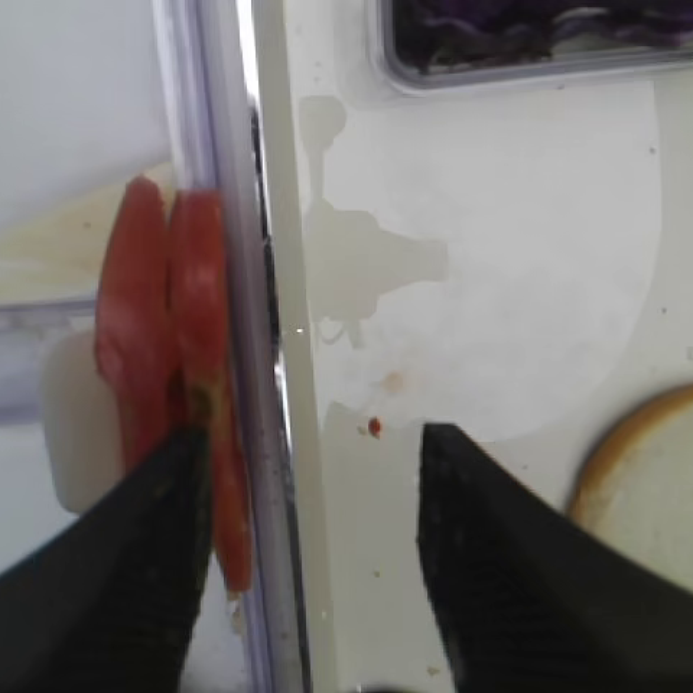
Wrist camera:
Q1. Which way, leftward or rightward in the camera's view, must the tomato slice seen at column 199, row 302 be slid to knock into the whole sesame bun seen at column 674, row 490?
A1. Rightward.

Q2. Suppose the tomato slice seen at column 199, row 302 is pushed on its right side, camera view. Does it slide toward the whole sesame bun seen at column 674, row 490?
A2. No.

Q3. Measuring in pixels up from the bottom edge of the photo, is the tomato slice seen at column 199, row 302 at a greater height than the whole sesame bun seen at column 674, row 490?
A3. Yes.

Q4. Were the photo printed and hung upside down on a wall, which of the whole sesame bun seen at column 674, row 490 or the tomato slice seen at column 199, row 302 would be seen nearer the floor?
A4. The tomato slice.

